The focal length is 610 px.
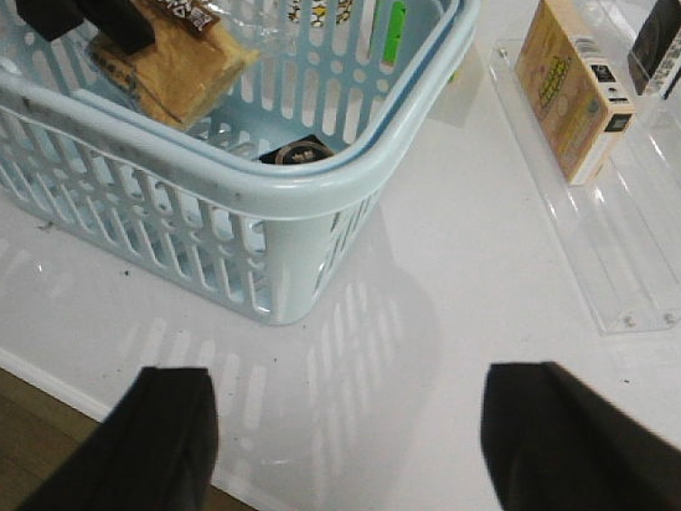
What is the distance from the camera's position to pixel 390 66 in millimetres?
435

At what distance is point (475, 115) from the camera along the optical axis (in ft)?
1.883

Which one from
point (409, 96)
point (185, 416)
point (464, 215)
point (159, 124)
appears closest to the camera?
point (185, 416)

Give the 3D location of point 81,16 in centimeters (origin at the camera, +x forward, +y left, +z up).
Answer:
(33.6, 14.3, 13.1)

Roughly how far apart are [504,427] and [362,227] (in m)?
0.384

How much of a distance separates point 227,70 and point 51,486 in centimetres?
33.6

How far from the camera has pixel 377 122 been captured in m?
0.285

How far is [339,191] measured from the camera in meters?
0.264

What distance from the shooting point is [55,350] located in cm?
40.0

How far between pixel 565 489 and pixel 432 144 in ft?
1.591

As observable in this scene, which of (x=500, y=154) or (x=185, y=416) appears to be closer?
(x=185, y=416)

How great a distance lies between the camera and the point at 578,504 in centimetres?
7.9

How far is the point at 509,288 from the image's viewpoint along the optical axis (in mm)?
464

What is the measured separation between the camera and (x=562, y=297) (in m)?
0.464

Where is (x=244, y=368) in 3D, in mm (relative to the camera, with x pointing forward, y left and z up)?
(406, 63, -75)

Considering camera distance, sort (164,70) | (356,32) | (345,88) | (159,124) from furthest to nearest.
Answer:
(345,88) > (356,32) > (164,70) > (159,124)

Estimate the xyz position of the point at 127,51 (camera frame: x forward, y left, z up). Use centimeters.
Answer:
(37.4, 13.1, 12.5)

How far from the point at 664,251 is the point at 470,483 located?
0.857 feet

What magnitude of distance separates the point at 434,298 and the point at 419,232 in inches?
2.40

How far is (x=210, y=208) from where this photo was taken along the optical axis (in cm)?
31.0

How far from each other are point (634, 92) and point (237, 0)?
0.318 m

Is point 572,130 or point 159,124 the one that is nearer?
point 159,124

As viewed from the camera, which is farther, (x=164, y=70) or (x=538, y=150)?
(x=538, y=150)
